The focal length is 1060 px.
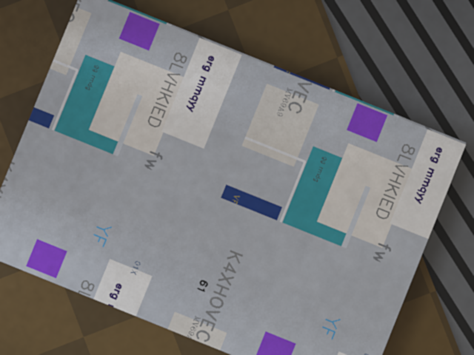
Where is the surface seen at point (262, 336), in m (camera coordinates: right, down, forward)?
(0.011, 0.071, 0.468)

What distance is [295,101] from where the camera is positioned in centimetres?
47.1

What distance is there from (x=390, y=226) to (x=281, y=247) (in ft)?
0.163

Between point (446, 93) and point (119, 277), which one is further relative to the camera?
point (446, 93)

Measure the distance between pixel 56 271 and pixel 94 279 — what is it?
1.7 cm

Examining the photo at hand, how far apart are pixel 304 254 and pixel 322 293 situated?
0.020 metres

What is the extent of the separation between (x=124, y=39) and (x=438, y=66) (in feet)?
0.486

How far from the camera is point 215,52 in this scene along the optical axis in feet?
1.547

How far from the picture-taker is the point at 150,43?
0.472 meters

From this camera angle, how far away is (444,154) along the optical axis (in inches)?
18.51

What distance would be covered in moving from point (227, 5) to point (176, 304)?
0.467 feet

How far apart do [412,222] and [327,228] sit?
3.8 centimetres

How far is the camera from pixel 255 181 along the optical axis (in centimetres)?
47.0

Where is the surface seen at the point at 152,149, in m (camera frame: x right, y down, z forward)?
(-0.038, -0.012, 0.470)

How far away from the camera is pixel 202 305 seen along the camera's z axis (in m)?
0.469

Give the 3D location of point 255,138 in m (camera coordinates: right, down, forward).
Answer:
(0.008, -0.017, 0.470)

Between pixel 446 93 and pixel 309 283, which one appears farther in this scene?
pixel 446 93

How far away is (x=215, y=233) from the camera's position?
0.469m

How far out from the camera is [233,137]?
18.52 inches

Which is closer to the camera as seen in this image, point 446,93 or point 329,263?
point 329,263

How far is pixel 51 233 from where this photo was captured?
0.469 metres
